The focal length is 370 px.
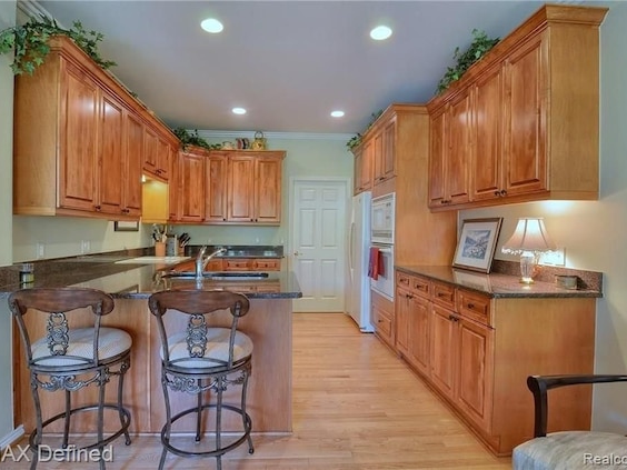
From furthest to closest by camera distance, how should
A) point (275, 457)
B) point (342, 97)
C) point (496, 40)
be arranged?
1. point (342, 97)
2. point (496, 40)
3. point (275, 457)

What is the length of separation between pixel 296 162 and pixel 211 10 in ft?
10.7

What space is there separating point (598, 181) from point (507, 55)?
965mm

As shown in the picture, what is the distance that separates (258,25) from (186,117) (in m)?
2.44

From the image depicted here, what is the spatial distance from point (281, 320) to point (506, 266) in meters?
1.89

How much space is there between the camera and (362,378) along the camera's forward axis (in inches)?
125

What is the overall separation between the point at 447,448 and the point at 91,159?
2994 mm

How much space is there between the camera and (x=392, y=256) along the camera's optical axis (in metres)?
3.76

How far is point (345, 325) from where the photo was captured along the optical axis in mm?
4945

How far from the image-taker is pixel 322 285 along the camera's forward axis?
18.7 feet

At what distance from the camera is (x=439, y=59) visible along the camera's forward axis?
3156 mm

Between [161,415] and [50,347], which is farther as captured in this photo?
[161,415]

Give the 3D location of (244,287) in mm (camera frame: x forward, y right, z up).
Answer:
(2181, -417, -311)

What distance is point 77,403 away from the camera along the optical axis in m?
2.15

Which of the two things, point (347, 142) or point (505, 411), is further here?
point (347, 142)

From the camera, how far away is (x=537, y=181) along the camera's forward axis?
7.22 feet

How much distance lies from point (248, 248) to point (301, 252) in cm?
82

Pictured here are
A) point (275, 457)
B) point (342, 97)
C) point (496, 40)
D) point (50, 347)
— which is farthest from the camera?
point (342, 97)

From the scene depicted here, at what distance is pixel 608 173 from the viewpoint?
2100 mm

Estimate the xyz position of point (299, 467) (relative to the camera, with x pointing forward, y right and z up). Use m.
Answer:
(1.96, -0.08, -1.24)

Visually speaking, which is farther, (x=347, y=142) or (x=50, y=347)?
(x=347, y=142)

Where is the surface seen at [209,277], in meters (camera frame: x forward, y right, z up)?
(2.62, -0.75, -0.30)

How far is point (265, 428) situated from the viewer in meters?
2.25
